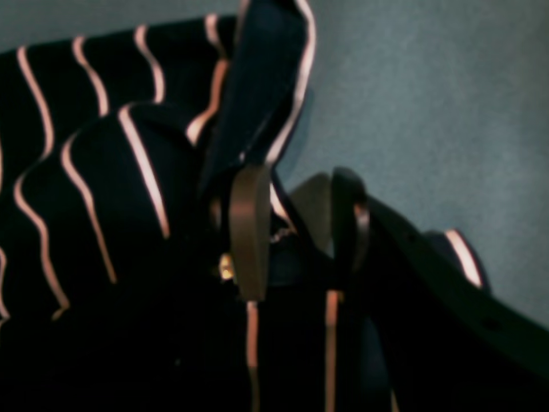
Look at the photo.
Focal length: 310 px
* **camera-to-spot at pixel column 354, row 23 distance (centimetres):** 11
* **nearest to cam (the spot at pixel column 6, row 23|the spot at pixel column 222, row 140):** spot at pixel column 222, row 140
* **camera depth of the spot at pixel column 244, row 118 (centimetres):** 9
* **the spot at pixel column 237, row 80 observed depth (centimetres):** 9
